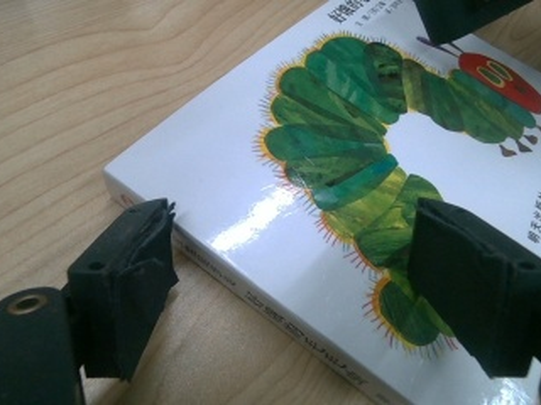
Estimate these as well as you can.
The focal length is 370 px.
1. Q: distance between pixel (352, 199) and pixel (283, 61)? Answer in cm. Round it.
About 7 centimetres.
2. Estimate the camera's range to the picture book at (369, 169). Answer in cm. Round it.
About 12 centimetres.
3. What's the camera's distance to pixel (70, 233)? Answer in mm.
About 109 millimetres.
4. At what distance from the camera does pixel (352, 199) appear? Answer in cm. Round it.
About 10 centimetres.
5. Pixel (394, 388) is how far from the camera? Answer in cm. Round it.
About 8 centimetres.
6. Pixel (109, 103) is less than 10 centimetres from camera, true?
No.
